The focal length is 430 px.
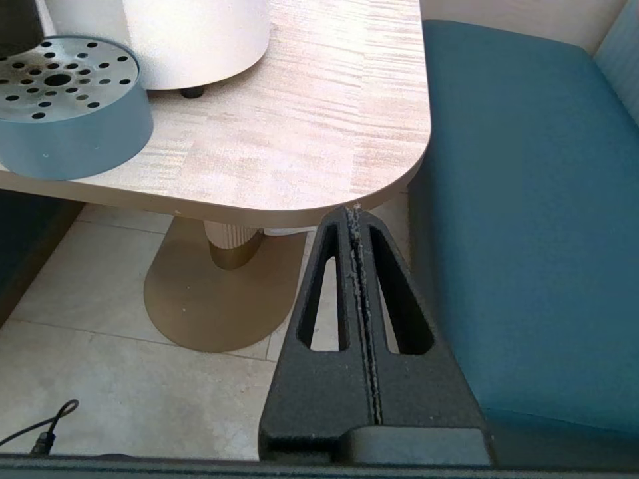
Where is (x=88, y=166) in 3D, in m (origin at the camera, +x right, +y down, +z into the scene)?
(-0.169, -0.053, 0.310)

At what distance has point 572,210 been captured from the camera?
0.80 meters

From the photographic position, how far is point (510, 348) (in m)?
0.60

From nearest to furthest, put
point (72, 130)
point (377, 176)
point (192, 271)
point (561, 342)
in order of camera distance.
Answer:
1. point (72, 130)
2. point (377, 176)
3. point (561, 342)
4. point (192, 271)

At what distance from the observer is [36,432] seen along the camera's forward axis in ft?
2.81

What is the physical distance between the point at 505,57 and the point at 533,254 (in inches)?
27.57

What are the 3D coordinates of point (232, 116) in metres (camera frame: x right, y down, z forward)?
(-0.077, -0.110, 0.381)

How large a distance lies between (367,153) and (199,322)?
79.1 cm

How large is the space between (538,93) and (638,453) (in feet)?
2.64

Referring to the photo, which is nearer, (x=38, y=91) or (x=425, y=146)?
(x=38, y=91)

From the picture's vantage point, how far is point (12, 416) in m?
0.87

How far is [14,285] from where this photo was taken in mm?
981

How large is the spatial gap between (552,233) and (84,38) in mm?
737

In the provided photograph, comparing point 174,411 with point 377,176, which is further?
point 174,411

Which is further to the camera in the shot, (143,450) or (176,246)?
(176,246)

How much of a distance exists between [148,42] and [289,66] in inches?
5.85

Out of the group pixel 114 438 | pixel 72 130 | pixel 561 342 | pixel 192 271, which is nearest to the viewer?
pixel 72 130

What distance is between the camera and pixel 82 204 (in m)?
1.24

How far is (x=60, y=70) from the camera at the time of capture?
320mm

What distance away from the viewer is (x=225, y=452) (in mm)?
873

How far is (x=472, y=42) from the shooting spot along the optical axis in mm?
1205

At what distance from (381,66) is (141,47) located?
0.24 meters

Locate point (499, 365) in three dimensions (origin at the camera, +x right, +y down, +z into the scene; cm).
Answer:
(24.5, 17.2, 58.9)
